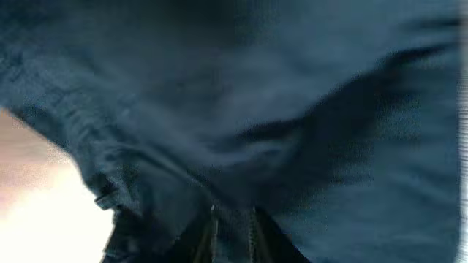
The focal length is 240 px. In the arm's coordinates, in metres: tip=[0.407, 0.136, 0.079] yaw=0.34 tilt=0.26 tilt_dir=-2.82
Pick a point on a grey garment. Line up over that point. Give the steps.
Grey garment: at (236, 104)
Going straight down, the gripper lands at: (262, 136)
Error right in the image ≈ -0.018 m
Error up in the image ≈ 0.020 m
Image right, in the arm's axes = (cos(yaw), sin(yaw)) = (cos(0.34), sin(0.34)) = (0.943, 0.333)
Image up, in the arm's axes = (-sin(yaw), cos(yaw)) = (-0.333, 0.943)
Move = error right * image right + error up * image up = -0.018 * (0.943, 0.333) + 0.020 * (-0.333, 0.943) = (-0.024, 0.013) m
Goal = tip + move = (0.407, 0.136) + (-0.024, 0.013) = (0.383, 0.149) m
Length of the move = sqrt((-0.024)^2 + 0.013^2) = 0.027 m
Lined up to begin with (within 0.02 m)? 0.027 >= 0.02, so no
